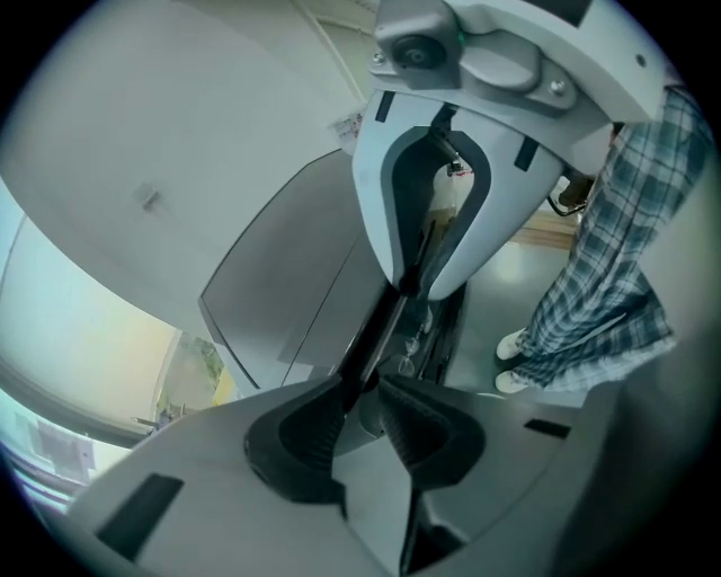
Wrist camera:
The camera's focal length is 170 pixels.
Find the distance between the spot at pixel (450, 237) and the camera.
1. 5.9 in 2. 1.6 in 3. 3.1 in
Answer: 3.
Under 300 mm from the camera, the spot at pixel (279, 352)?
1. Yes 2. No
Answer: 1.
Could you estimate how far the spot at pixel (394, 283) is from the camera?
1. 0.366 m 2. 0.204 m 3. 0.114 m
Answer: 3.
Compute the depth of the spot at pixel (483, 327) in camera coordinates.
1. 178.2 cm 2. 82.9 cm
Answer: 2.
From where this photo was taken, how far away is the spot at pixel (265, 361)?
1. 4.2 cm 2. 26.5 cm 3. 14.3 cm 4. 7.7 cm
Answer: 3.
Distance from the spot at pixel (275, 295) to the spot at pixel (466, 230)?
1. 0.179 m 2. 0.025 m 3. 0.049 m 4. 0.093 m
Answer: 1.
